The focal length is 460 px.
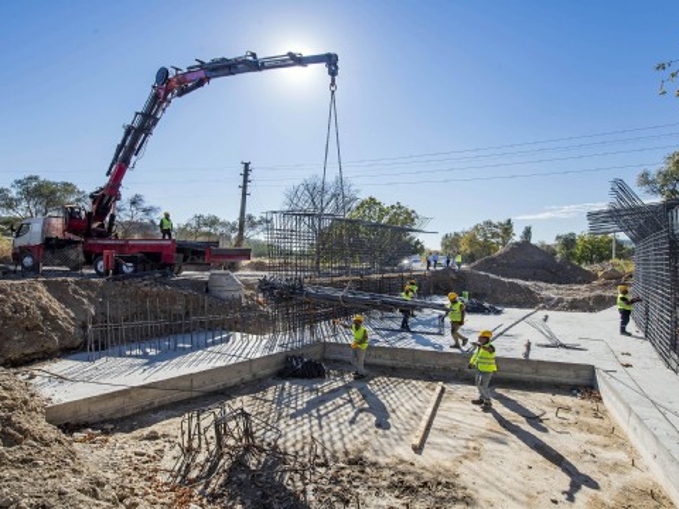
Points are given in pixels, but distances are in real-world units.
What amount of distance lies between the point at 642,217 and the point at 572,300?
1238 centimetres

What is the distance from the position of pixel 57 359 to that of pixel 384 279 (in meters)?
10.1

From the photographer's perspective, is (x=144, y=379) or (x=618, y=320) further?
(x=618, y=320)

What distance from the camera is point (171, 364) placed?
27.7ft

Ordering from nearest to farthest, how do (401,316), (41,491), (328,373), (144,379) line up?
(41,491), (144,379), (328,373), (401,316)

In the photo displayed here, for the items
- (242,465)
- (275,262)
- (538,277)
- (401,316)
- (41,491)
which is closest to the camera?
(41,491)

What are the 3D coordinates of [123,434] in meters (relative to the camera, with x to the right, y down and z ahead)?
(-3.01, 2.52, 6.39)

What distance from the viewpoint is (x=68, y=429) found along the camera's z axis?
20.4 ft

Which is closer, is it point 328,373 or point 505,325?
point 328,373

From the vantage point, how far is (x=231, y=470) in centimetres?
537

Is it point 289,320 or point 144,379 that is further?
point 289,320

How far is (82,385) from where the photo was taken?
7045mm

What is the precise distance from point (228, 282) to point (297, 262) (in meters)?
2.60

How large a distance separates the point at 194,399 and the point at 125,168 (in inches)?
369

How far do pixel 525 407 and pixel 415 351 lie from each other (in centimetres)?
278

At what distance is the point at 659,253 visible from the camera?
939cm

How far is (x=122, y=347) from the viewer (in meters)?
9.65

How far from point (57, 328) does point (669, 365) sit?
11.8 metres

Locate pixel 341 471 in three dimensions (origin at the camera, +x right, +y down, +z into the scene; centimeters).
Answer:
(2, 260, 550)

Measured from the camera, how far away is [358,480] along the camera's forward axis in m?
5.32

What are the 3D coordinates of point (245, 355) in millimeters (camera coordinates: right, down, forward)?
(-1915, 2056, 9320)

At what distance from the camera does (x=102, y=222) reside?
49.1ft

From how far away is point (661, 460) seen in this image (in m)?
5.11
